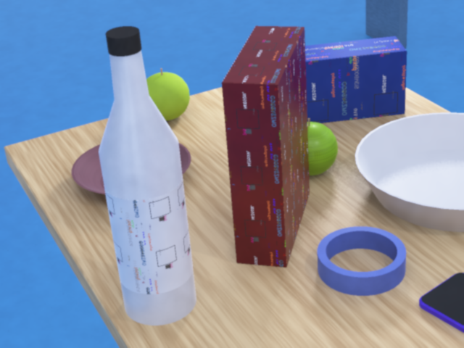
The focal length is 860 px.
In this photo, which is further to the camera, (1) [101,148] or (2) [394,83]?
(2) [394,83]

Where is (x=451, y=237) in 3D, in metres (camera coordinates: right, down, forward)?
(0.248, 0.072, 0.976)

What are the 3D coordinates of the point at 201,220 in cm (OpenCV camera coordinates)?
(-3.7, 5.6, 104.3)

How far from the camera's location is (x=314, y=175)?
1104mm

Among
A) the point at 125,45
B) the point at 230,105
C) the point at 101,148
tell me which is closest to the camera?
the point at 125,45

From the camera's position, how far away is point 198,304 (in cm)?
90.4

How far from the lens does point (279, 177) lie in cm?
89.1

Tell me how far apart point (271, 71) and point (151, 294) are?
253 mm

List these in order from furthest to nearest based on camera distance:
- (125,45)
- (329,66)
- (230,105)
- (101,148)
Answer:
(329,66) → (230,105) → (101,148) → (125,45)

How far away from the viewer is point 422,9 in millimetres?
3828

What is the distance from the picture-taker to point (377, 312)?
87.2 centimetres

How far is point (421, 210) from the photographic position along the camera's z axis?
3.173 ft

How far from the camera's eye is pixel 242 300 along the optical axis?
90.4 centimetres

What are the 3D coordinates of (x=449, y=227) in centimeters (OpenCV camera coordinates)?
(24.7, 6.0, 97.9)

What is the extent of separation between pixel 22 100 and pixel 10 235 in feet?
3.11

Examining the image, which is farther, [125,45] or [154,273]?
[154,273]

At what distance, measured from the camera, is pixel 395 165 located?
43.95 inches

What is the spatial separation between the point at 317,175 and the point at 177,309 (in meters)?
0.32

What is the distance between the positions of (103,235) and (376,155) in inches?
14.19

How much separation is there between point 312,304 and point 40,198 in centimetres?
41.4

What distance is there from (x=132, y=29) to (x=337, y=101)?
52.1 cm

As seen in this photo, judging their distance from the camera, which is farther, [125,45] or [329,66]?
[329,66]

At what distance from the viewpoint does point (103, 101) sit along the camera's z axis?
3218 mm
